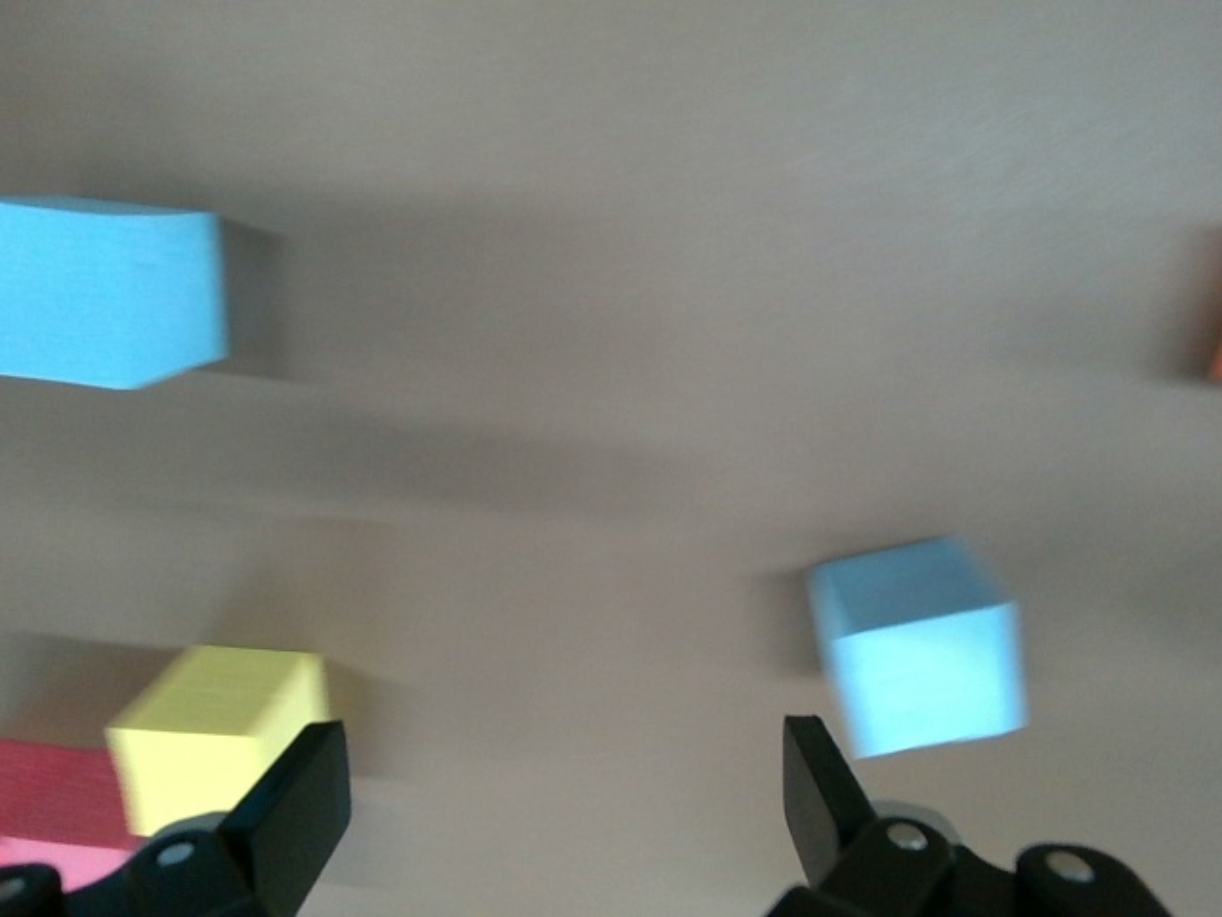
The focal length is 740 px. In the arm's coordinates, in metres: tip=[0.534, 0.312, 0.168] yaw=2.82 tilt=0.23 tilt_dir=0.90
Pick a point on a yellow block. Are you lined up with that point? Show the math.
Yellow block: at (193, 744)
Spot straight below the gripper: (617, 471)
Offset right in the picture ≈ -0.172 m
Offset up in the picture ≈ -0.098 m
Picture right, in the arm's axes = (cos(yaw), sin(yaw)) = (cos(2.82), sin(2.82)) = (-0.949, 0.316)
Picture up, in the arm's axes = (-sin(yaw), cos(yaw)) = (-0.316, -0.949)
Move = offset right × picture right + offset up × picture up = -0.172 × (-0.949, 0.316) + (-0.098) × (-0.316, -0.949) = (0.194, 0.039) m
New position = tip + move = (0.534, 0.312) + (0.194, 0.039) = (0.728, 0.351) m
Length of the move = √(0.194² + 0.039²) = 0.198 m
Lined up (within 0.02 m)? 0.198 ≥ 0.02, so no
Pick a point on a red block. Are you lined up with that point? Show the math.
Red block: at (62, 803)
Spot straight below the gripper: (617, 471)
Offset right in the picture ≈ -0.269 m
Offset up in the picture ≈ -0.161 m
Picture right, in the arm's axes = (cos(yaw), sin(yaw)) = (cos(2.82), sin(2.82)) = (-0.949, 0.316)
Picture up, in the arm's axes = (-sin(yaw), cos(yaw)) = (-0.316, -0.949)
Move = offset right × picture right + offset up × picture up = -0.269 × (-0.949, 0.316) + (-0.161) × (-0.316, -0.949) = (0.306, 0.068) m
New position = tip + move = (0.534, 0.312) + (0.306, 0.068) = (0.840, 0.380) m
Length of the move = √(0.306² + 0.068²) = 0.313 m
Lined up (within 0.02 m)? 0.313 ≥ 0.02, so no
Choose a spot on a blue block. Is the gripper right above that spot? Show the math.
Blue block: at (111, 287)
Spot straight below the gripper: (617, 471)
Offset right in the picture ≈ -0.171 m
Offset up in the picture ≈ 0.085 m
Picture right, in the arm's axes = (cos(yaw), sin(yaw)) = (cos(2.82), sin(2.82)) = (-0.949, 0.316)
Picture up, in the arm's axes = (-sin(yaw), cos(yaw)) = (-0.316, -0.949)
Move = offset right × picture right + offset up × picture up = -0.171 × (-0.949, 0.316) + 0.085 × (-0.316, -0.949) = (0.135, -0.135) m
New position = tip + move = (0.534, 0.312) + (0.135, -0.135) = (0.669, 0.177) m
Length of the move = √(0.135² + (-0.135)²) = 0.191 m
Lined up (within 0.02 m)? 0.191 ≥ 0.02, so no
